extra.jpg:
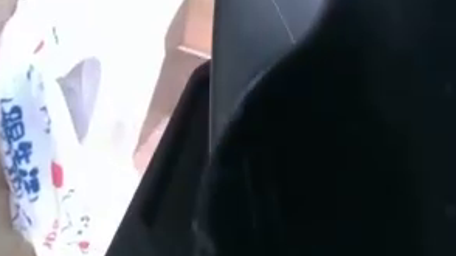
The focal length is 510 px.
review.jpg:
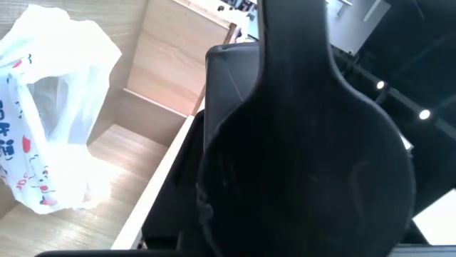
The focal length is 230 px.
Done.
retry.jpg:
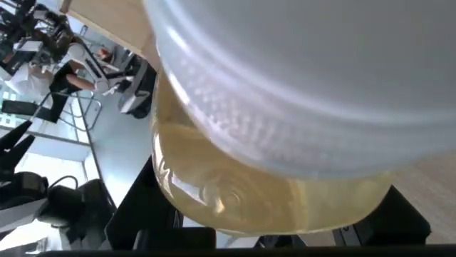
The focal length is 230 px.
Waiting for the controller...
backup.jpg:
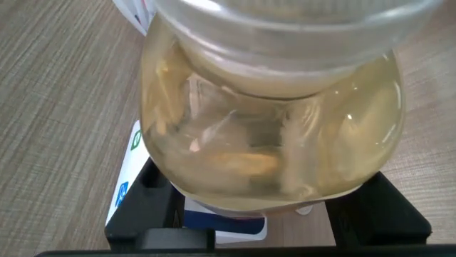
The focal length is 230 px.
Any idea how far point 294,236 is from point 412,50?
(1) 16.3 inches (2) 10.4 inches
2
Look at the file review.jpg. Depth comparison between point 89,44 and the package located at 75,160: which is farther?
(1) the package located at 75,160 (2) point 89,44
1
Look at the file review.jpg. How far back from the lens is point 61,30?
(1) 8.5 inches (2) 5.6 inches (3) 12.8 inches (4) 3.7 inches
3
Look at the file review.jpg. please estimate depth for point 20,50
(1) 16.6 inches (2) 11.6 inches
2
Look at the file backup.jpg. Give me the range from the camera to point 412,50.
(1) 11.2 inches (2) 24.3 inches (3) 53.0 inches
1
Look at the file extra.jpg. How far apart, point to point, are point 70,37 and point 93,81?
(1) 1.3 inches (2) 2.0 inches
2
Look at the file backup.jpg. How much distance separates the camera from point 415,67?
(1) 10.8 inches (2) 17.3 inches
1
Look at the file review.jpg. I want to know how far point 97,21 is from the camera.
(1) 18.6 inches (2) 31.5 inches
1
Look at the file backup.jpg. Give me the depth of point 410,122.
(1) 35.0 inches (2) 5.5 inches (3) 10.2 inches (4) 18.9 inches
3
